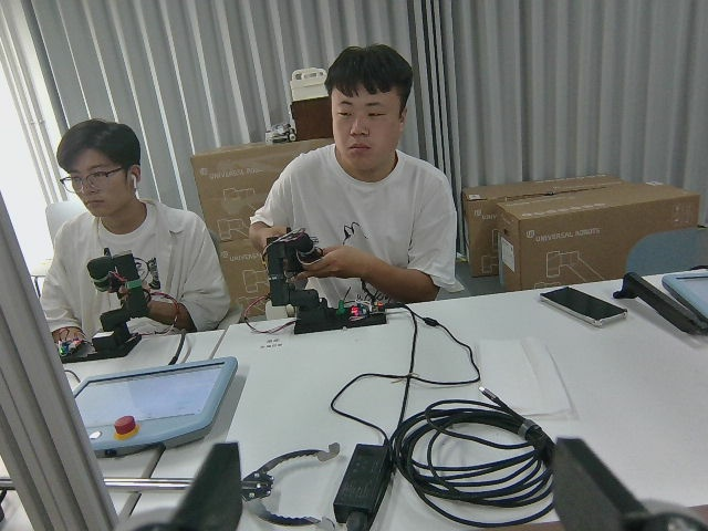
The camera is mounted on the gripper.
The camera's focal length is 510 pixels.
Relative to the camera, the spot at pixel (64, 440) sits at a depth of 41.6 cm.
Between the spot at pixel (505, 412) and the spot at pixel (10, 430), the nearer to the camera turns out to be the spot at pixel (10, 430).
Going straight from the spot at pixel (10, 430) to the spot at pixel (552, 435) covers 62.0 cm.
